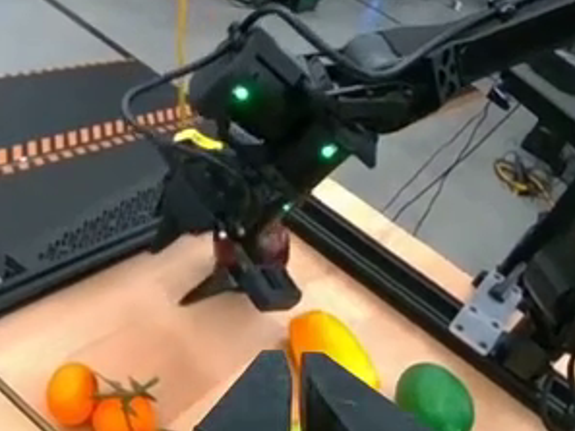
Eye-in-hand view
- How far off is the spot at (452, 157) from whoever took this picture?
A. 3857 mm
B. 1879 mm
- A
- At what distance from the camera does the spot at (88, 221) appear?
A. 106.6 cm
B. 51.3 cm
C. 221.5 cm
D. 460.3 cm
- A
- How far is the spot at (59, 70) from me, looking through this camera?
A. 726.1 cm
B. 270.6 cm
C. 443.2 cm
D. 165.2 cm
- B
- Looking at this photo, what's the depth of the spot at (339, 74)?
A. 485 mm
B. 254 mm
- A
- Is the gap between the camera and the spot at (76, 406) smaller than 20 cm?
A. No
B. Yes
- A
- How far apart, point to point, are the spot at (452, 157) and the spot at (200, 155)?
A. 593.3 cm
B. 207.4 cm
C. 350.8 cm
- C
